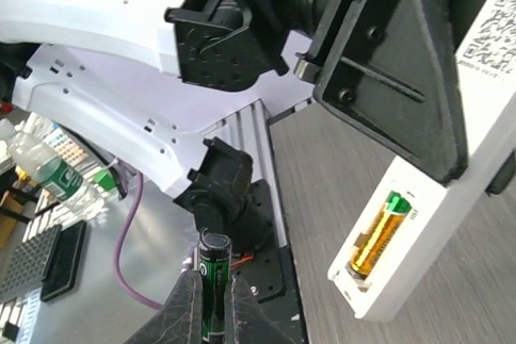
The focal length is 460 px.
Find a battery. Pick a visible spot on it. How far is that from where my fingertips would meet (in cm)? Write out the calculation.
Where the fingertips would meet: pixel (217, 280), depth ≈ 14.9 cm
Battery: pixel (372, 242), depth ≈ 20.9 cm
Ahead = object depth - fingertip depth = 20.9 - 14.9 = 6.0 cm
Right of the fingertips ≈ 6.9 cm
Down from the fingertips ≈ -1.1 cm
Distance = √(ahead² + right² + down²) = √(6.0² + 6.9² + (-1.1)²) = 9.2 cm
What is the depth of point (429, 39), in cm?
18.3
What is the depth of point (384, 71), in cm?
21.0
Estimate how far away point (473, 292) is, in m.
0.41
